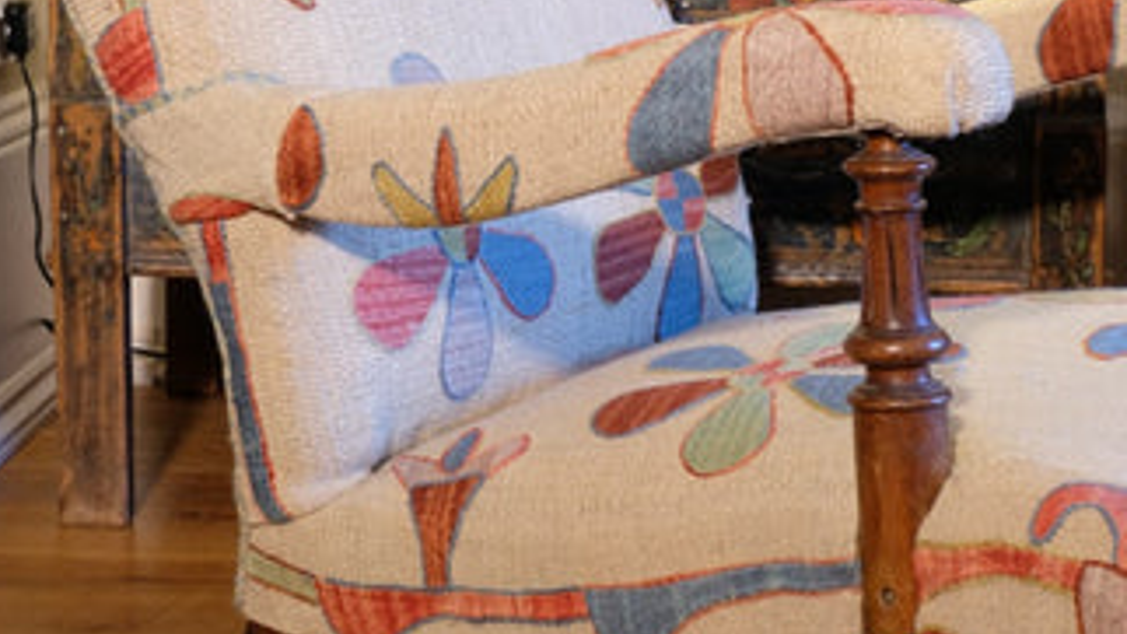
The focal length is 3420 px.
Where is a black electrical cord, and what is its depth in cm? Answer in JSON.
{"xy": [33, 117], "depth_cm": 328.1}
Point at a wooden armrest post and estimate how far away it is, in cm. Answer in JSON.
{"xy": [894, 383], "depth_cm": 194.3}
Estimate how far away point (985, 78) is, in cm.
189.2
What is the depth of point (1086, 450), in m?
1.962
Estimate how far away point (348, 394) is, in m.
2.188
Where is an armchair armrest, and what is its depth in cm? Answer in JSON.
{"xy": [575, 113], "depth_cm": 200.0}
